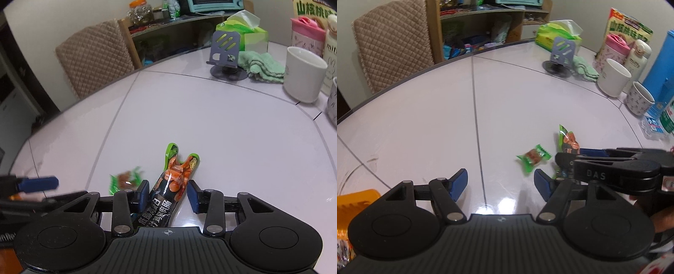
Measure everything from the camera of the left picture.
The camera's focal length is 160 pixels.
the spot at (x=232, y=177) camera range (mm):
170
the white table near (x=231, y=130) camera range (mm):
210
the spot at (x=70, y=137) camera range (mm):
300
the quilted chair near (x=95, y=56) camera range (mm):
775
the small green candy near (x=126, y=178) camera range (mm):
199
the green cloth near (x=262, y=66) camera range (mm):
244
